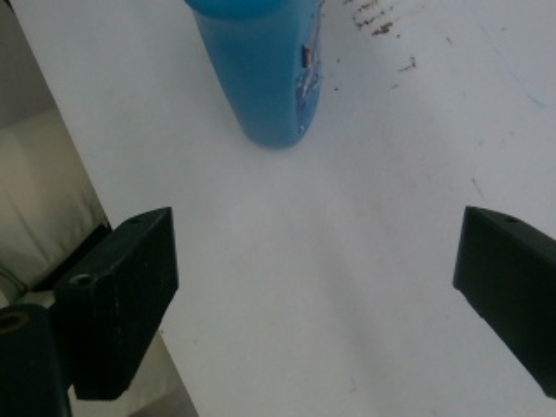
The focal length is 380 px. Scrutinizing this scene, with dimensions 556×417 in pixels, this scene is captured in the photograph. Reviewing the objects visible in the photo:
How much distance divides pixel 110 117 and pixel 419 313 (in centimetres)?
25.8

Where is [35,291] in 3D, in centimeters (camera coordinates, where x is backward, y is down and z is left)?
(-48.4, 10.6, 31.1)

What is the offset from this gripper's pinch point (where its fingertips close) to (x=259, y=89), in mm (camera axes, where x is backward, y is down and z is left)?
(-56, -59, 18)

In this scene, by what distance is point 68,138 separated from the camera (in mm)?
430

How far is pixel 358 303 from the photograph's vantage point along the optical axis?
0.251m

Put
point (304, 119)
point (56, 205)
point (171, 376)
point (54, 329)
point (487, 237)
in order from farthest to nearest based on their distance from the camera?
point (56, 205), point (171, 376), point (304, 119), point (487, 237), point (54, 329)

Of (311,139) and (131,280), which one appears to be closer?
(131,280)

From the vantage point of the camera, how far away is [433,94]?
0.859 ft

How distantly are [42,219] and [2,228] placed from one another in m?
0.040

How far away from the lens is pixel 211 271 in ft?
0.855

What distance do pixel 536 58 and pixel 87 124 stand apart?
32.4 centimetres

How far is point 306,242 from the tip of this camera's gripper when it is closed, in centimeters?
14.7

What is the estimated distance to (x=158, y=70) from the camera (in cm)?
27.9

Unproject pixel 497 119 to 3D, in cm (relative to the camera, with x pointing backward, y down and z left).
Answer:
(-25.7, -6.2, -15.1)

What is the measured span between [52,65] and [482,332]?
0.361 metres

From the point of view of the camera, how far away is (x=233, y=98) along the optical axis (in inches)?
7.25

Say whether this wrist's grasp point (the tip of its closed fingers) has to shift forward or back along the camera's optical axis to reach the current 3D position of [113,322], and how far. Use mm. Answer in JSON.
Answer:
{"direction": "back", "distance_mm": 43}

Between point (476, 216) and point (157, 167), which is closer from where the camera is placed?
point (476, 216)

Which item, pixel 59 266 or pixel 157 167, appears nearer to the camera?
pixel 157 167

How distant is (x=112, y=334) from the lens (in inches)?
2.71

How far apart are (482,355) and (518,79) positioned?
0.620 ft

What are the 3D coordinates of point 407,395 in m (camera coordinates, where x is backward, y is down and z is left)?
(-0.243, 0.121, -0.084)

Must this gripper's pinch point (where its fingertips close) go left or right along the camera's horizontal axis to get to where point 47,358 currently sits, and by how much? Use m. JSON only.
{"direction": "left", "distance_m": 0.043}

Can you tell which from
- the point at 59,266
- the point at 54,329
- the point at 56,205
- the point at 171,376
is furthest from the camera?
the point at 59,266

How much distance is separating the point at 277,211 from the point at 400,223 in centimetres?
8.4

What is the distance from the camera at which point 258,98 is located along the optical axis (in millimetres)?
176

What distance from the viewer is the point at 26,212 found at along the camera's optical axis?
0.421 meters
